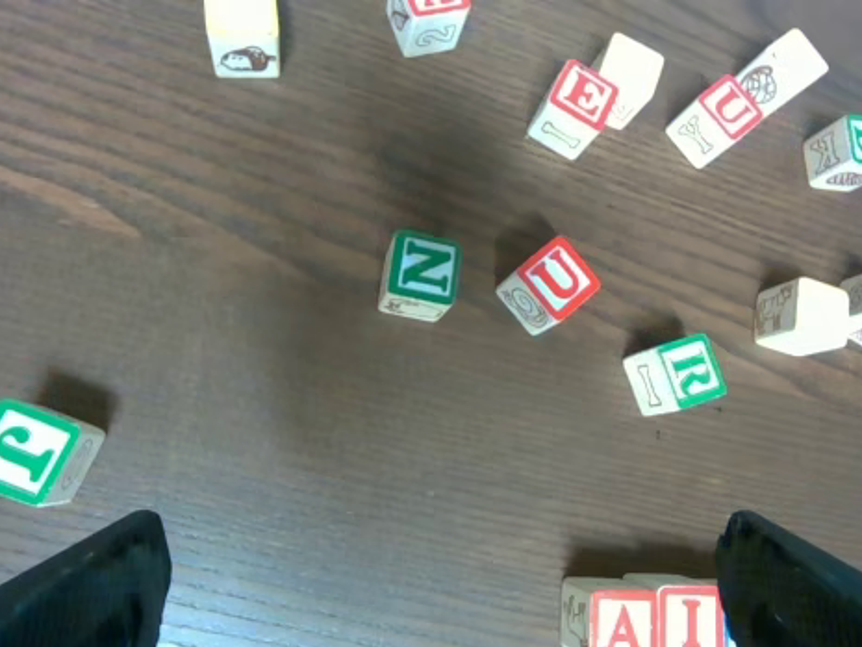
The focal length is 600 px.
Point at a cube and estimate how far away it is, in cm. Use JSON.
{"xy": [851, 147], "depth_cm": 32.3}
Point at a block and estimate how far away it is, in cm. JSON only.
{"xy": [32, 455], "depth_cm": 20.8}
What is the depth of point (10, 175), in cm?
25.5
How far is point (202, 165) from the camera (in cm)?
27.4
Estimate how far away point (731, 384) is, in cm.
30.9
